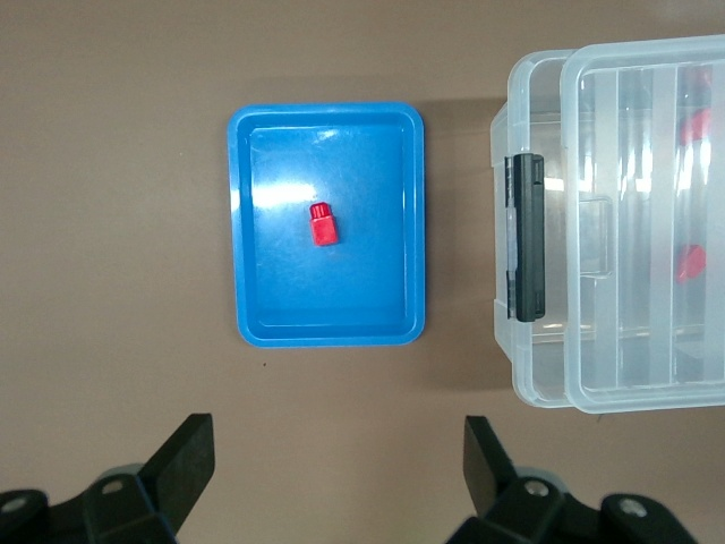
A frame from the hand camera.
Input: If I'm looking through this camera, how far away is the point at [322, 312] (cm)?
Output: About 64.5 cm.
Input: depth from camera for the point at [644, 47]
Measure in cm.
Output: About 44.5 cm.
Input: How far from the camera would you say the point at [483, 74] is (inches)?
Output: About 24.0 in.
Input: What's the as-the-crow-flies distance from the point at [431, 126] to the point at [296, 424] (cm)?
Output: About 48.1 cm.
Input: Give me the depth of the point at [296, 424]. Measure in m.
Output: About 0.666 m.
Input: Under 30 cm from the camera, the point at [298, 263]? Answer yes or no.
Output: No.
